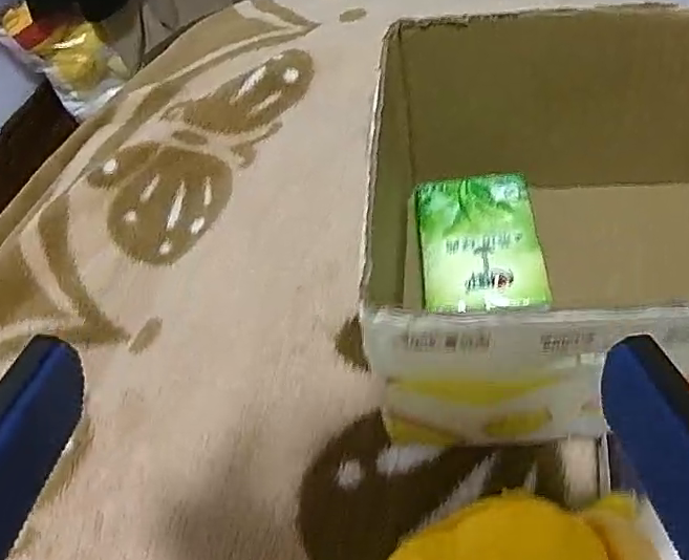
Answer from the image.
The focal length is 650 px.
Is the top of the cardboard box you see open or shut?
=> The top of the cardboard box is open.
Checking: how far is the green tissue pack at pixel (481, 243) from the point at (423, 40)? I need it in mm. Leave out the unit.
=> 91
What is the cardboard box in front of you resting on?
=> It is resting on a beige, fuzzy blanket with a brown pattern.
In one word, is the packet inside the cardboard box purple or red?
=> Green
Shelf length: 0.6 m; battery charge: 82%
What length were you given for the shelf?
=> 0.6 m
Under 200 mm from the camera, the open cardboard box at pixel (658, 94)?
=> no
